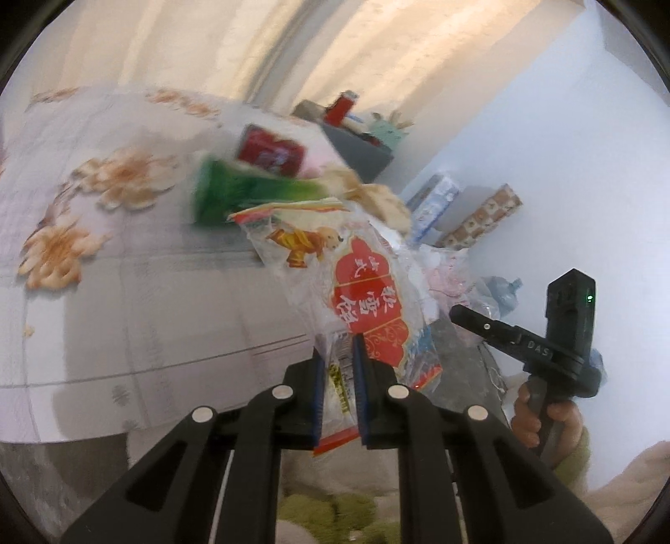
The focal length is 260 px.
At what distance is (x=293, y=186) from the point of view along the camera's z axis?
252 mm

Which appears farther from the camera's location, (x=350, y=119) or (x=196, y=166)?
(x=350, y=119)

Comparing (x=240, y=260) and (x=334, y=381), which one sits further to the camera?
(x=240, y=260)

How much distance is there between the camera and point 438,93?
3.755ft

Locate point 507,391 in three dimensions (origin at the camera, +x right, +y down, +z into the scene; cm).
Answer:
(121.5, 77.7, 140.0)

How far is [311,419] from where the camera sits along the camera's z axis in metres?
0.072

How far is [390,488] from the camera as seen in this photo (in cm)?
17.7

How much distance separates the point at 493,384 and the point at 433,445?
1762 millimetres

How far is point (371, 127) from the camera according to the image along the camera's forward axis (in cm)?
119.1

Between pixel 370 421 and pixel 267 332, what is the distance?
6.27 inches

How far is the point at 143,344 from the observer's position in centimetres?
14.2

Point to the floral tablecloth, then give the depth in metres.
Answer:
(146, 301), 0.160 metres

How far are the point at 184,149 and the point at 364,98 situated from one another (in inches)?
51.67

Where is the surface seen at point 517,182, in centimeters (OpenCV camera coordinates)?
(124.2, -68.0, 133.6)

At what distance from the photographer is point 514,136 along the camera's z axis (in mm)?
1213

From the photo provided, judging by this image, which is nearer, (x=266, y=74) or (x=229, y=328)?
(x=229, y=328)

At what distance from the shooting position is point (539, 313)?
130.3cm

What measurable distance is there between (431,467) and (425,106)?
171.5cm

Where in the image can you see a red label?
[368,293]
